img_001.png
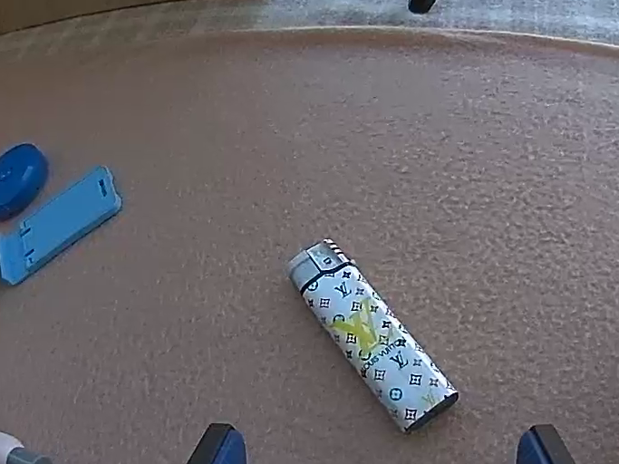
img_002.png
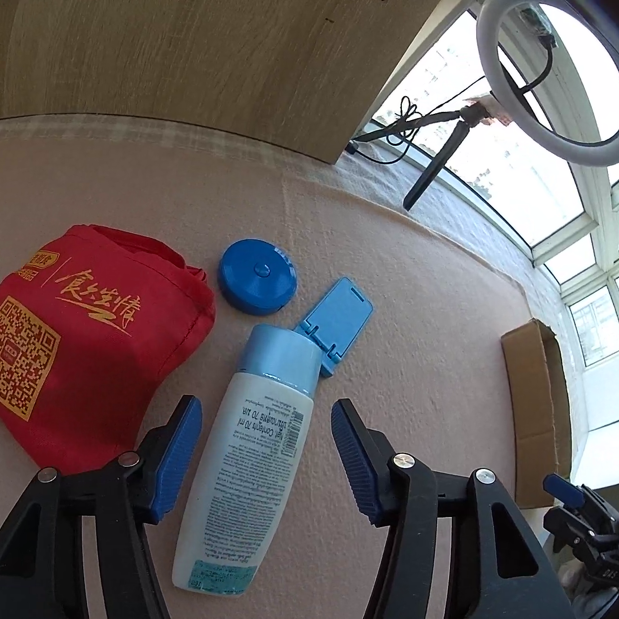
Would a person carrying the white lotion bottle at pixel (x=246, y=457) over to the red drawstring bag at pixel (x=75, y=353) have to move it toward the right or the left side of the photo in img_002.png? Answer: Left
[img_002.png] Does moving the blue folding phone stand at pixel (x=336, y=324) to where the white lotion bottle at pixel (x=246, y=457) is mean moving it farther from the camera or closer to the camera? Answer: Closer
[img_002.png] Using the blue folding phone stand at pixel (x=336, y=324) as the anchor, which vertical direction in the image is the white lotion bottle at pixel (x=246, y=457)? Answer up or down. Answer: Down
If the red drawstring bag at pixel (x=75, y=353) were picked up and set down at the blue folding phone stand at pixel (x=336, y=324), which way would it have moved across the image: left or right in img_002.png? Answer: Right
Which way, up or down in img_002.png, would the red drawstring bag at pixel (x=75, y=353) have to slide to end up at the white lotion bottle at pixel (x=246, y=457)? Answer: Down
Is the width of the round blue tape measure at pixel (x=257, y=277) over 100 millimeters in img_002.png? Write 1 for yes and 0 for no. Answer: 0
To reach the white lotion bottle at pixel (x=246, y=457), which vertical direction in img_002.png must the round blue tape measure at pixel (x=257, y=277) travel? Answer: Down
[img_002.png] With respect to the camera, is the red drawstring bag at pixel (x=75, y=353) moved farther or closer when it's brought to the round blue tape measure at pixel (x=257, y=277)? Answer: Farther
